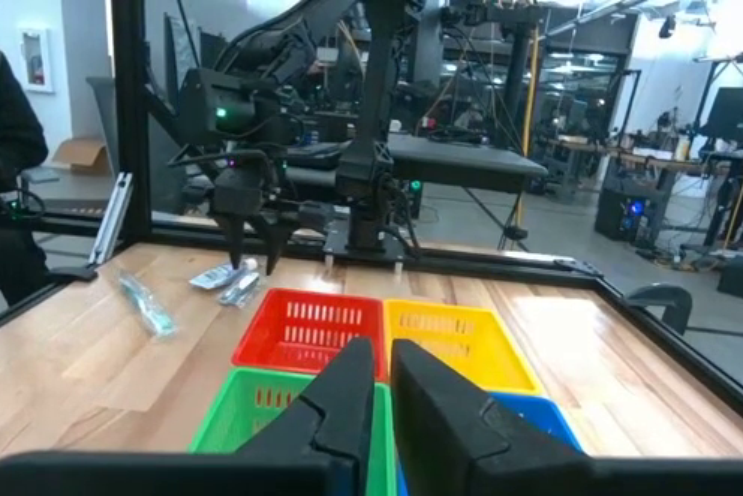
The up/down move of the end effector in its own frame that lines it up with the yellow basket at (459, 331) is 7 in down.
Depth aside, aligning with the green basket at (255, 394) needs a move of 3 in to the left and 6 in down.
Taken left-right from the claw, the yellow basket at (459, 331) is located 4 in to the right.
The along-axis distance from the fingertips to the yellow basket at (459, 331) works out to 13 in.
